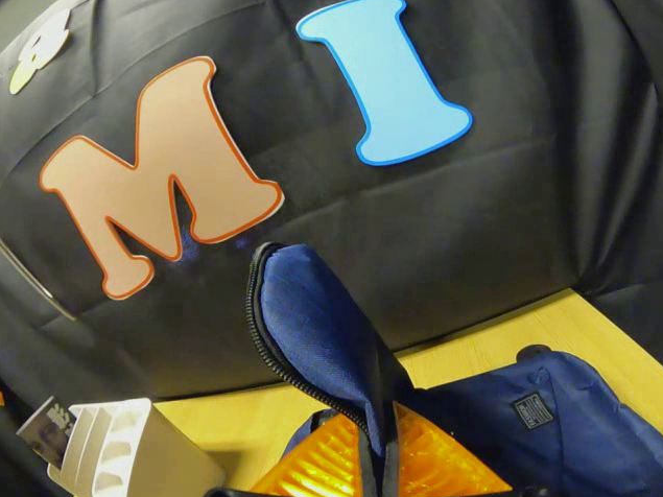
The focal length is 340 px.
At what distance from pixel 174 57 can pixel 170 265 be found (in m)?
0.358

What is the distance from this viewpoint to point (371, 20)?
1.148ft

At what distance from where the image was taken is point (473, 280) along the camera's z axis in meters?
0.479

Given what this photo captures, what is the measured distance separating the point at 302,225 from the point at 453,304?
0.903 feet

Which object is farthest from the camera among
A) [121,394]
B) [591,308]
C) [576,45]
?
[121,394]

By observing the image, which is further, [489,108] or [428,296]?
[428,296]

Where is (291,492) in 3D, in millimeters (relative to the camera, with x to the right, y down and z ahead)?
(-16, 82, 75)

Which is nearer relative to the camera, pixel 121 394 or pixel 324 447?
pixel 324 447

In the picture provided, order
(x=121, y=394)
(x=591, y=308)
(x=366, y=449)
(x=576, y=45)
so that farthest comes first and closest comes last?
(x=121, y=394) → (x=591, y=308) → (x=576, y=45) → (x=366, y=449)

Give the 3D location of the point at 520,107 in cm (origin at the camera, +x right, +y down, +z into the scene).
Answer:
(24.8, -22.8, 36.8)

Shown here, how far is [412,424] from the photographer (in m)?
0.113

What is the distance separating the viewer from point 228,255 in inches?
18.82

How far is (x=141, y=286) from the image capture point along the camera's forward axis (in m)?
0.505

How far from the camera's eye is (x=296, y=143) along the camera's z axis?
16.27 inches

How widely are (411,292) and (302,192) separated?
234mm

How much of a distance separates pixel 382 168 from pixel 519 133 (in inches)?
7.93

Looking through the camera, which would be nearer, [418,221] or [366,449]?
[366,449]

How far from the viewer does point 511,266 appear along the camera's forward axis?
46.6 centimetres

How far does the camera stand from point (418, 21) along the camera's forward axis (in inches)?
13.51

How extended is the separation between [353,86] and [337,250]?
0.832 feet

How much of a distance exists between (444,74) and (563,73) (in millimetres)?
190

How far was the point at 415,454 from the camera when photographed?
92mm

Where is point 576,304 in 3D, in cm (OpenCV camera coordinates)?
(41.2, 10.4, 44.7)
